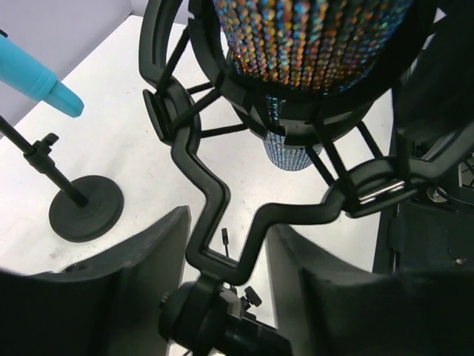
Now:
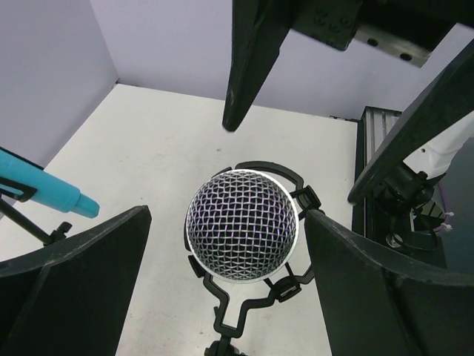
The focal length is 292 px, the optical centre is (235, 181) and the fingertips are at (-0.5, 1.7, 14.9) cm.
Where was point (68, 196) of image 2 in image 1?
[39, 78]
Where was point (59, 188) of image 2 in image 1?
[26, 65]
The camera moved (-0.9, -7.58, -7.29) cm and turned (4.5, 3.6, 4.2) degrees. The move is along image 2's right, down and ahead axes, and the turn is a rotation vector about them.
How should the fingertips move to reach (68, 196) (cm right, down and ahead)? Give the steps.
Same point in image 1: (39, 78)
Lens distortion: small
Without the rotation = (39, 78) rotated by (-4.5, -3.6, -4.2) degrees = (10, 115)
Shift in y = 115 - 196 = -81 px
Pixels from centre = 115 - 181 = -66 px
Depth = (focal length · move down - pixels from centre · move ahead) / shift = (292 · (-7.58) - (-66) · (-7.29)) / (-81) = (-2213.36 - 481.14) / (-81) = -2694.5 / (-81) = 33.3 cm
Right of the camera ≈ -19.3 cm
Down from the camera ≈ 1.8 cm
From the fingertips = (right, down, depth) - fingertips = (-19.3, 1.8, 33.3) - (-0.5, 1.7, 14.9) = (-18.8, 0.1, 18.4) cm
Between the fingers? no
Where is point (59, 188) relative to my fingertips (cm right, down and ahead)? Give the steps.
Same point in image 1: (26, 65)
Lens distortion: small
Without the rotation = (26, 65) rotated by (-4.5, -3.6, -4.2) degrees = (-4, 102)
Shift in y = 102 - 188 = -86 px
Pixels from centre = 102 - 181 = -79 px
Depth = (focal length · move down - pixels from centre · move ahead) / shift = (292 · (-7.58) - (-79) · (-7.29)) / (-86) = (-2213.36 - 575.91) / (-86) = -2789.27 / (-86) = 32.4 cm
Right of the camera ≈ -19.7 cm
Down from the camera ≈ 0.8 cm
From the fingertips = (right, down, depth) - fingertips = (-19.7, 0.8, 32.4) - (-0.5, 1.7, 14.9) = (-19.2, -0.9, 17.5) cm
Between the fingers? no
